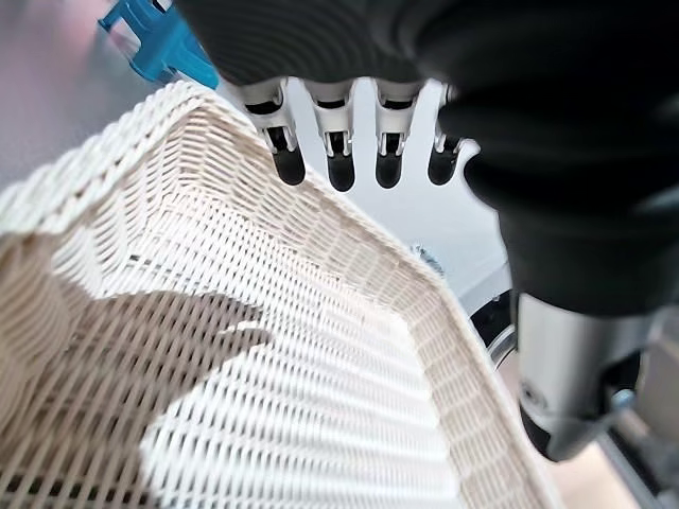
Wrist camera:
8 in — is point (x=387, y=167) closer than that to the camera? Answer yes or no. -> yes
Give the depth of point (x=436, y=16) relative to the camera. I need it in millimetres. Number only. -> 49
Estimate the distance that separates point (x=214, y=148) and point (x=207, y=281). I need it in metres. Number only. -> 0.092
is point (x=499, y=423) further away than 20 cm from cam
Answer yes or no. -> yes
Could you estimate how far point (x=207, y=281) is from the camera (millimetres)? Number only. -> 196
